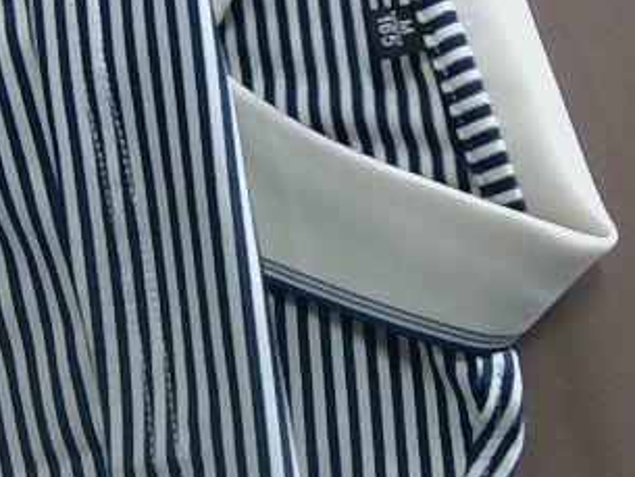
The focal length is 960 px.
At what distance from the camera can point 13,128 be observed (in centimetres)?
27.1

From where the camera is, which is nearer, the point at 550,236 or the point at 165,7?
the point at 550,236

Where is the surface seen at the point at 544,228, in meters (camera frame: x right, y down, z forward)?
(0.058, -0.003, 0.242)

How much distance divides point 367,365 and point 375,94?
7.4cm

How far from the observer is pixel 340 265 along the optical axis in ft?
0.854

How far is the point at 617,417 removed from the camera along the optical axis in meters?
0.254

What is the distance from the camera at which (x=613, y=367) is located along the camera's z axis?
0.255 metres

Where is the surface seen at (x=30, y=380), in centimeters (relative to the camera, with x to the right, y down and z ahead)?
(-7.8, 3.8, 27.2)

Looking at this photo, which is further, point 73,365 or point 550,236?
point 73,365

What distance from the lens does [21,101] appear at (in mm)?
272

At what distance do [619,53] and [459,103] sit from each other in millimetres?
50

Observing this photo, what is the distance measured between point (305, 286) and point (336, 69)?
0.061 metres

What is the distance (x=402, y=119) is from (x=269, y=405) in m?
0.083

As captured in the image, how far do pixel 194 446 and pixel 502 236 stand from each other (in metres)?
0.098

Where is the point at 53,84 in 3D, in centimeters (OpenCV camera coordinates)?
(-7.2, -4.3, 26.9)

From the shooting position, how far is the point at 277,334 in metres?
0.267

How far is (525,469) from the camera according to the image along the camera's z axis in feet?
0.840

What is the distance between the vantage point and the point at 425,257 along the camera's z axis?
9.95 inches

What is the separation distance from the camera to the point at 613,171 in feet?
0.852

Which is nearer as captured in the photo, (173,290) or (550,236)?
(550,236)
